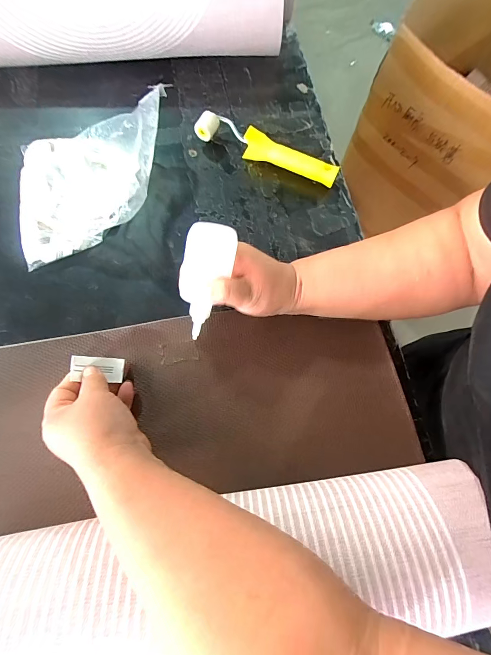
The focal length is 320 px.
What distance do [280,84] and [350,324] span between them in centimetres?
40.9

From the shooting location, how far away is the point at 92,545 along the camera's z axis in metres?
0.246

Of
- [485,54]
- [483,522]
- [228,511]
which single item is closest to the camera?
[228,511]

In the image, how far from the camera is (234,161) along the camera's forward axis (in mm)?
458

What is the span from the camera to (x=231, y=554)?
0.183 m

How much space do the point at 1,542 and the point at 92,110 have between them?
542mm

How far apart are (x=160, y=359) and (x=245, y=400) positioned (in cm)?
10.4

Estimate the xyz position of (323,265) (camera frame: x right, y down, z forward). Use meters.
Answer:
(0.079, -0.063, 0.328)

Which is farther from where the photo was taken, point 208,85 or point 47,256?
point 208,85

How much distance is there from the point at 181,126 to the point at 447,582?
1.920 ft

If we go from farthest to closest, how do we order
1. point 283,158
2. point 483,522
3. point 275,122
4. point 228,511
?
point 275,122 → point 283,158 → point 483,522 → point 228,511

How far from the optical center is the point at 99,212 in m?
0.405

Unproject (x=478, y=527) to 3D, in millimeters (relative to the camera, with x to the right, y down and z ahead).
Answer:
(178, 152, 245)

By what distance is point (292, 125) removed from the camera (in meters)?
0.483

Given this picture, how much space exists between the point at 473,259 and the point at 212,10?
47.4 centimetres

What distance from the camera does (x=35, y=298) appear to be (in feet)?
1.251

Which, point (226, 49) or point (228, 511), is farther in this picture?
point (226, 49)

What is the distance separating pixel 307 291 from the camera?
0.325 metres

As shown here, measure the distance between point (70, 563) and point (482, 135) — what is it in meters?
0.951

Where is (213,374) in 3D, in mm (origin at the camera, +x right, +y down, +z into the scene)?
(-35, 51, 351)

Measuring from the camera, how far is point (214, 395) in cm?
34.6

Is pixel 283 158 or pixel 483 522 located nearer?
pixel 483 522

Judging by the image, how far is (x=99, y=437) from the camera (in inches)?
9.86
